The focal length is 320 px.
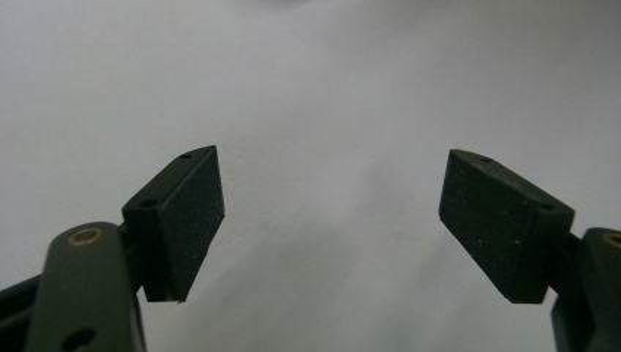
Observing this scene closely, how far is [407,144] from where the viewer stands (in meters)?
0.156

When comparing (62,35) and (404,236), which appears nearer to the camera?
(404,236)

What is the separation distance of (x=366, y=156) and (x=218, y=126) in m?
0.076

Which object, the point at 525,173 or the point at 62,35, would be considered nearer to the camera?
the point at 525,173

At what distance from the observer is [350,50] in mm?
190

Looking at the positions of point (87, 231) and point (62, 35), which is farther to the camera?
point (62, 35)

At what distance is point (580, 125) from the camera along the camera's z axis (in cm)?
16.2

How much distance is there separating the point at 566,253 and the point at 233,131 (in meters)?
0.138

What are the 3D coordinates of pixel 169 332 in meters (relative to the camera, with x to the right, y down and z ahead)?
(-0.051, 0.057, 0.115)

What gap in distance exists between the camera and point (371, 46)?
19.2cm

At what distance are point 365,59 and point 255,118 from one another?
7.5 centimetres

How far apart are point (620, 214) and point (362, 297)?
4.73 inches

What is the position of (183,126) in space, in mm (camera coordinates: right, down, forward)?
(-64, -25, 163)

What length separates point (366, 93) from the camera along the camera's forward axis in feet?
0.568

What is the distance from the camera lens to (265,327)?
0.116 meters

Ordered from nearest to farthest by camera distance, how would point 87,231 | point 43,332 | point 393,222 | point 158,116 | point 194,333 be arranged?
point 43,332, point 87,231, point 194,333, point 393,222, point 158,116

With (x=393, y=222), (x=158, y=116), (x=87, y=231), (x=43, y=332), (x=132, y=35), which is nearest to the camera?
(x=43, y=332)

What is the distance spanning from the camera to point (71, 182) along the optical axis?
14.7 centimetres

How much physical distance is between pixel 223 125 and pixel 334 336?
11.1 centimetres

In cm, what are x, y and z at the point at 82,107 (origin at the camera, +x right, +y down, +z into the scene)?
(-12.2, -3.6, 17.0)

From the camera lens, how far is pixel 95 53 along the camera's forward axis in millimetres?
191

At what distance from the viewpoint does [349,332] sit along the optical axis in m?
0.115

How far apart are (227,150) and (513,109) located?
0.494 feet
